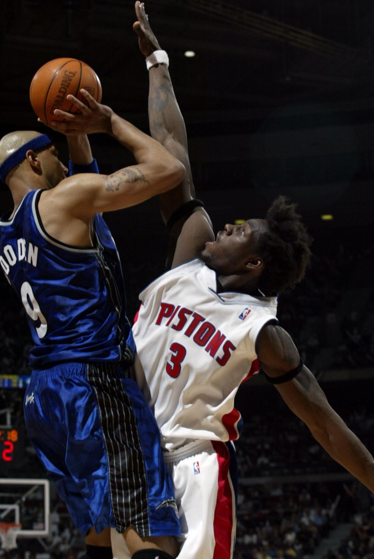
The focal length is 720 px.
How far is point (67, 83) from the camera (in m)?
3.07
